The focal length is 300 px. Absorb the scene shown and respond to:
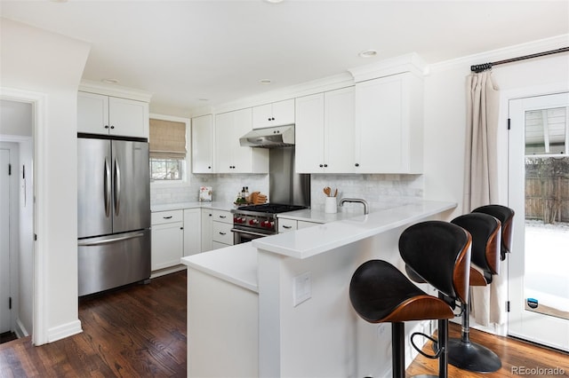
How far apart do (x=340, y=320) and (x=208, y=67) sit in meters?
2.57

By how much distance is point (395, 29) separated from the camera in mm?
2207

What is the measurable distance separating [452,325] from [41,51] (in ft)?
13.5

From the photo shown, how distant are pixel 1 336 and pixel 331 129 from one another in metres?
4.86

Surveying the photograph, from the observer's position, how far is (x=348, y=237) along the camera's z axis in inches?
52.7

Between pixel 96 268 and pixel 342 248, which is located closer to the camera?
pixel 342 248

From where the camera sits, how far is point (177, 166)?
16.6 feet

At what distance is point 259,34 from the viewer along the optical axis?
7.43ft

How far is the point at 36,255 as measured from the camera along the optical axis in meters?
2.50

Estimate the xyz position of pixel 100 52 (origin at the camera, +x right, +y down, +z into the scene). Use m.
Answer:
(-1.58, -1.17, 2.61)

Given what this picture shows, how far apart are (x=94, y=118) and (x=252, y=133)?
1.89 m

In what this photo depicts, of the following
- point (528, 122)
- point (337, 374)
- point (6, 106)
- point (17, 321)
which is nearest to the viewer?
point (337, 374)

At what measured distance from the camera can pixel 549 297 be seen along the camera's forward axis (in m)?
2.46

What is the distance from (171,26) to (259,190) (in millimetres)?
2778

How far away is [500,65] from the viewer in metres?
2.60

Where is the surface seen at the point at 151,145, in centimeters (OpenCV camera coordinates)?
(-200, -65, 456)

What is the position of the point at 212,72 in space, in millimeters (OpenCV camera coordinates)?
(-749, -1208, 3133)

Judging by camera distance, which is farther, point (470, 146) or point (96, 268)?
point (96, 268)

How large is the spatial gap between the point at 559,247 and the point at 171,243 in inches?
165

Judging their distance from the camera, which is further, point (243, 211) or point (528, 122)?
point (243, 211)

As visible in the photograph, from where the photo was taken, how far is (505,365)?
2209mm

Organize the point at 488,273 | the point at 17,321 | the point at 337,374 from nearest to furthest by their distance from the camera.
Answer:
1. the point at 337,374
2. the point at 488,273
3. the point at 17,321

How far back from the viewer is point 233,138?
448cm
